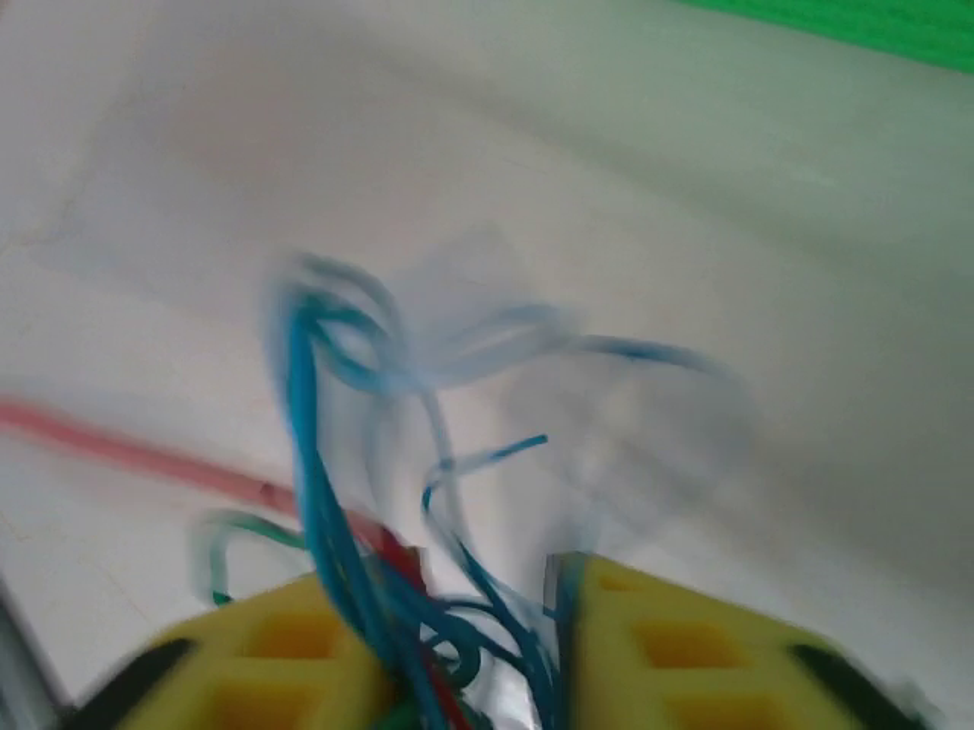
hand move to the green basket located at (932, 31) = right: 4.2 inches, up: 3.1 inches, forward: 3.9 inches
